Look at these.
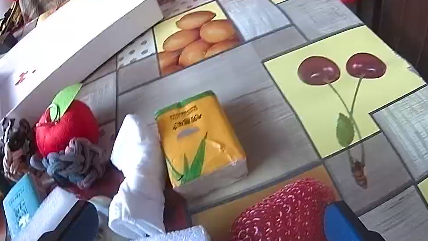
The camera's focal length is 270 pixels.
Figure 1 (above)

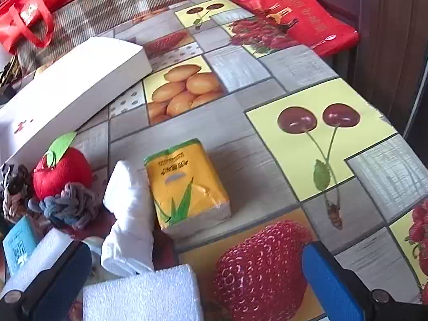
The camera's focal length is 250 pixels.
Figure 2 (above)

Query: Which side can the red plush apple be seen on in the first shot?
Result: Left
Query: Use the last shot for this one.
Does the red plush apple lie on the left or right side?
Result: Left
